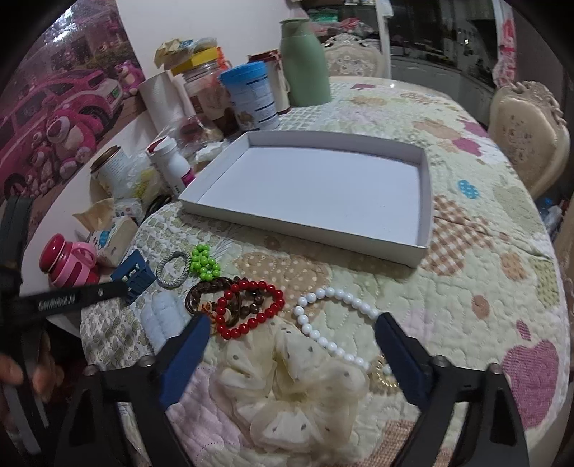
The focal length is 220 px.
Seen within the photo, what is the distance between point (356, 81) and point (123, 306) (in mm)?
1029

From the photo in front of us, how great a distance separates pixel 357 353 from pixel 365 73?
1.67 meters

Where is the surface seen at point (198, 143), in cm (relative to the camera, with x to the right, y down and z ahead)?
(-20.0, -24.8, 41.8)

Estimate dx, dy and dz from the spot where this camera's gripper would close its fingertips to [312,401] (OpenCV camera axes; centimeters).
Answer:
(1.6, 6.8, 0.4)

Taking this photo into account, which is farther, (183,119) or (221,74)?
(183,119)

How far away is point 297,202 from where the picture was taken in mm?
287

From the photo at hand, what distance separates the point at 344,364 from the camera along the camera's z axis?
14.8 cm

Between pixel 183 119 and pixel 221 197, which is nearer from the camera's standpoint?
pixel 221 197

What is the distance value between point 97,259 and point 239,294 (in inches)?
12.00

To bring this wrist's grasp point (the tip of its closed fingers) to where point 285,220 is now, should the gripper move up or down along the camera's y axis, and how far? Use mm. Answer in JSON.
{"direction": "up", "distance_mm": 72}

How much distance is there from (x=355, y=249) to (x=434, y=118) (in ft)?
1.64

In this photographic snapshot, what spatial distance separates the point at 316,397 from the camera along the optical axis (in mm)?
135

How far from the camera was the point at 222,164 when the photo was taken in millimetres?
367

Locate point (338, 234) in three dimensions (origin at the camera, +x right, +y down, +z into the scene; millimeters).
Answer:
(48, -20, 210)

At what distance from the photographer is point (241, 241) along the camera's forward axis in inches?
10.65

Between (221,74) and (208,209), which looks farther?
(221,74)

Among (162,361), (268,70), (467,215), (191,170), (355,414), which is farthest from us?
(268,70)

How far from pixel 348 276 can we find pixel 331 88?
2.442 ft

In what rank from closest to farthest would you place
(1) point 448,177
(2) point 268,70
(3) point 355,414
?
1. (3) point 355,414
2. (1) point 448,177
3. (2) point 268,70

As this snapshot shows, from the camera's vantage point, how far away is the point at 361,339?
0.585ft

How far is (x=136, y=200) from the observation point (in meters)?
0.33

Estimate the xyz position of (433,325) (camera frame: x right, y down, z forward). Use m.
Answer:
(0.135, 0.065, 0.166)

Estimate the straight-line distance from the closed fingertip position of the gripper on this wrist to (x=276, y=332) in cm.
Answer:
5.7

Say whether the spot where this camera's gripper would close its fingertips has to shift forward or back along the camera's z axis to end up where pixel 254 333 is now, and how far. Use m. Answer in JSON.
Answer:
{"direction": "forward", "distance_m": 0.052}

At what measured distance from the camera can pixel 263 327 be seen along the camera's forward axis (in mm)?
186

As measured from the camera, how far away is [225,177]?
36.4cm

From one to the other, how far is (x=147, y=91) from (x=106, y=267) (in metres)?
0.41
